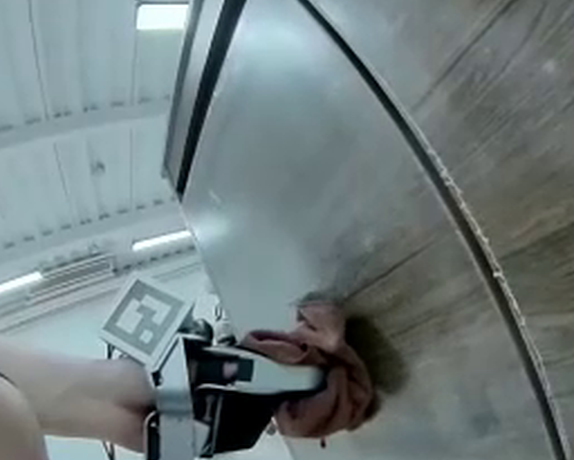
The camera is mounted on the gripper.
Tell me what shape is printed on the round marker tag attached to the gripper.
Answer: The tag is square, not round, with a blocky black-and-white pattern.
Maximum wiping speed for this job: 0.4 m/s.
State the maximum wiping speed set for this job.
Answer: The maximum wiping speed is 0.4 m/s.
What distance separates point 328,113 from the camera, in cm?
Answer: about 25.9 cm
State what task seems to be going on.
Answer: Wiping a surface
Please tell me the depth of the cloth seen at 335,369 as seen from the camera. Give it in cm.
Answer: about 25.7 cm
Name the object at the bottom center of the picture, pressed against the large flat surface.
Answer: It is a crumpled reddish-brown cloth.
